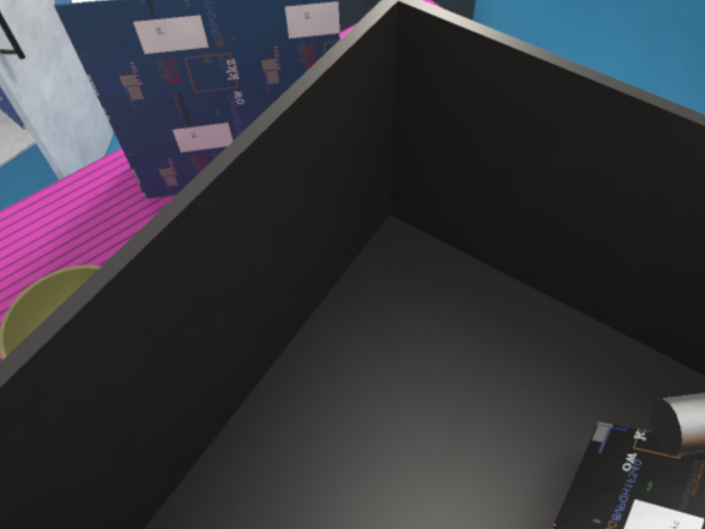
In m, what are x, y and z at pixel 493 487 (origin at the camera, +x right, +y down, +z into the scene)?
(0.098, 0.155, 0.437)

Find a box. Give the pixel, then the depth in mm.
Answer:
(193, 42), 456 mm

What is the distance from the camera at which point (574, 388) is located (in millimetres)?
473

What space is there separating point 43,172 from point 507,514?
4.456ft

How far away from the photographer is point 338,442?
1.502ft

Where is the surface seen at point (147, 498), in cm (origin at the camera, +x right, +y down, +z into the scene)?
(-12.8, 14.7, 41.5)

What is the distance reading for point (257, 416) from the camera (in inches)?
18.52

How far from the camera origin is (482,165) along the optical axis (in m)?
0.45

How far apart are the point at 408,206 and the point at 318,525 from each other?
10.18 inches

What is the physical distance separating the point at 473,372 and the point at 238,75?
28.8cm

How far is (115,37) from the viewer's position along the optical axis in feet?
1.46

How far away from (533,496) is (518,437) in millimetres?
41

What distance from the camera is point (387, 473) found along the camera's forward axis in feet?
1.46

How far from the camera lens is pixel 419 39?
15.59 inches

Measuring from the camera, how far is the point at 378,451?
45.3cm
